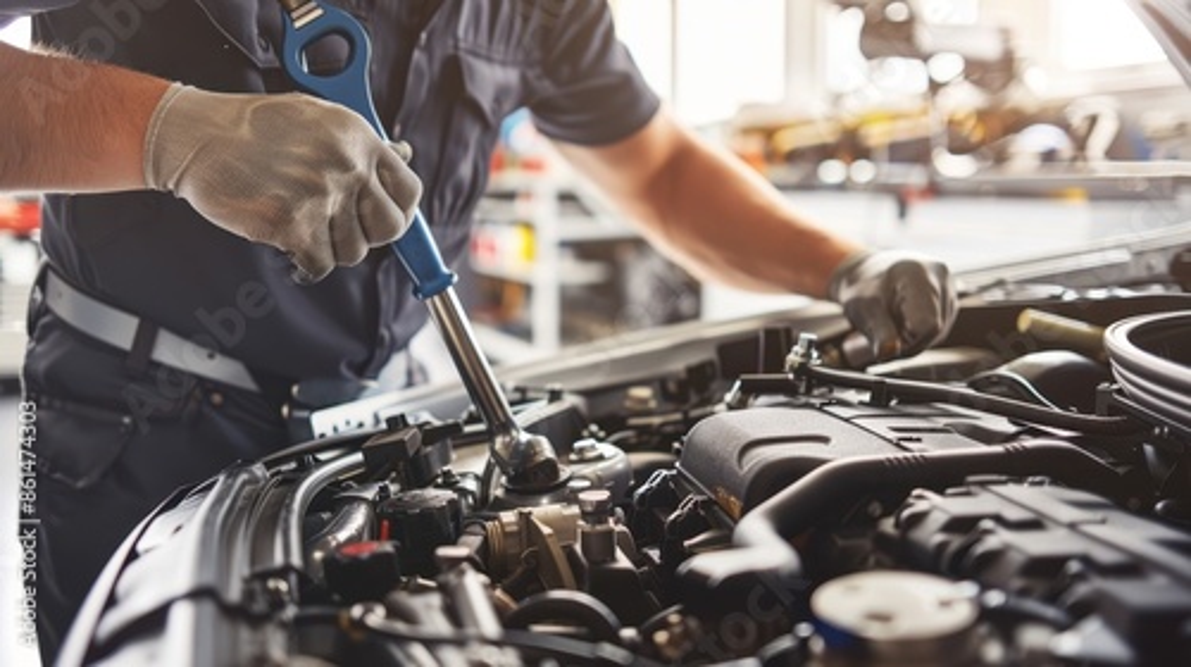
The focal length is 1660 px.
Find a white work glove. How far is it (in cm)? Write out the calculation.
Location: (282, 172)
Endpoints: (151, 127), (410, 217)
Apparent size = √((410 − 151)² + (217 − 127)²) = 274 px
Real size ≈ 17.2 cm
Distance from the camera = focal length × real size / apparent size = 1660 × 17.2 / 274 = 104.2 cm
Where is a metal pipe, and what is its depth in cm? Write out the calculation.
Location: (491, 403)
Endpoints: (434, 296), (539, 489)
Apparent size = √((539 − 434)² + (489 − 296)²) = 220 px
Real size ≈ 14.6 cm
Distance from the camera = focal length × real size / apparent size = 1660 × 14.6 / 220 = 110.2 cm
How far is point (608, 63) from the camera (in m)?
1.574
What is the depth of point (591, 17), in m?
1.547
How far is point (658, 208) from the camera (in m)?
1.644
